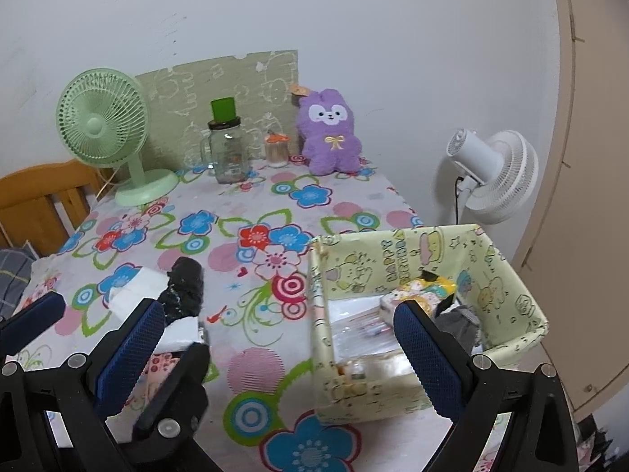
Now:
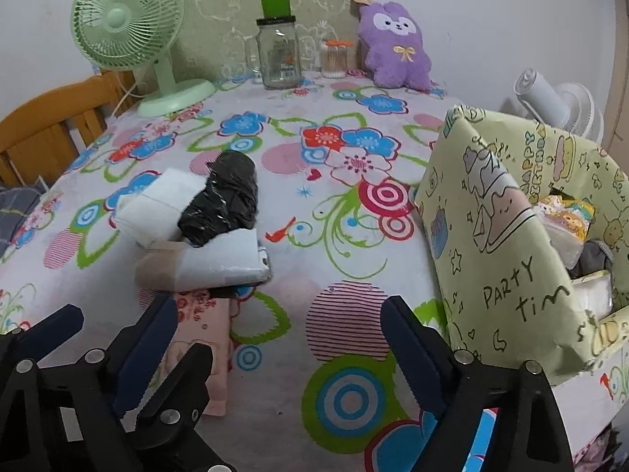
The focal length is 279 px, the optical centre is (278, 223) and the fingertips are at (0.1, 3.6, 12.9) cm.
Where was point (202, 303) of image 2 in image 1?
[168, 361]
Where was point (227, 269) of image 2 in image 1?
[181, 341]
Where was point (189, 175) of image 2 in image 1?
[157, 272]
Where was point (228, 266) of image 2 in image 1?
[181, 339]
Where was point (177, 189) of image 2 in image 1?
[149, 286]
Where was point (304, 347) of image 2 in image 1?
[226, 386]
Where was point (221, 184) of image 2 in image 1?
[176, 287]
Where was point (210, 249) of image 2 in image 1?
[171, 329]
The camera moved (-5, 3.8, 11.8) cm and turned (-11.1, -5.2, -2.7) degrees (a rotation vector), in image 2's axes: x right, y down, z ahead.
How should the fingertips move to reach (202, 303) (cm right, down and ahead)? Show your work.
Match in image 1: (168, 361)
Lens distortion: too large to triangulate
Estimated depth: about 16.6 cm
Right of the camera: about -4.8 cm
Down from the camera: about 5.1 cm
From the fingertips = (right, down, depth) - fingertips = (-4.8, 5.1, 16.6) - (0.1, 3.6, 12.9) = (-4.9, 1.5, 3.7) cm
Is that point where the fingertips would close? no
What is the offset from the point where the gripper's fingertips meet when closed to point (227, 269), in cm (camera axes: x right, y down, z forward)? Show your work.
Match in image 1: (181, 341)
Lens distortion: too large to triangulate
Estimated depth: about 16.7 cm
Right of the camera: about -3.1 cm
Down from the camera: about 2.9 cm
From the fingertips = (right, down, depth) - fingertips = (-3.1, 2.9, 16.7) - (0.1, 3.6, 12.9) = (-3.2, -0.7, 3.8) cm
Is that point where the fingertips would close? no
